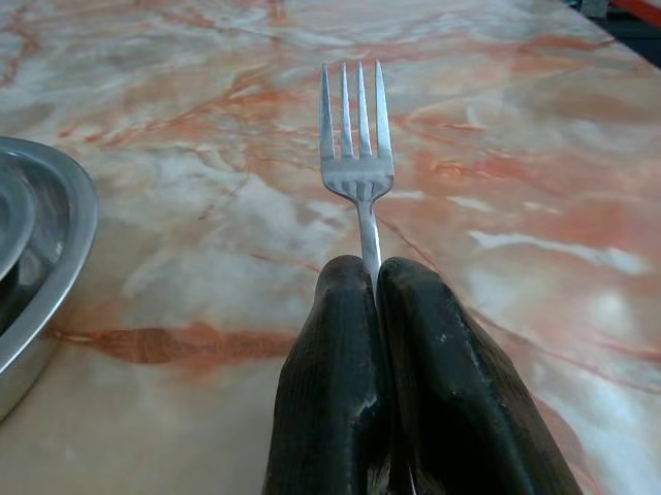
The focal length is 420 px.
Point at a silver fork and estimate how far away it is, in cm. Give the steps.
Location: (362, 179)
Opposite edges: (323, 182), (394, 175)
Size in pixels = √((394 - 323)² + (182 - 175)²) = 71 px
Actual size ≈ 2.2 cm
Depth = focal length × actual size / size in pixels = 420 × 2.2 / 71 = 13.0 cm
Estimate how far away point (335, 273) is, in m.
0.089
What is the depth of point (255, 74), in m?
0.326
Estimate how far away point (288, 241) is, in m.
0.181
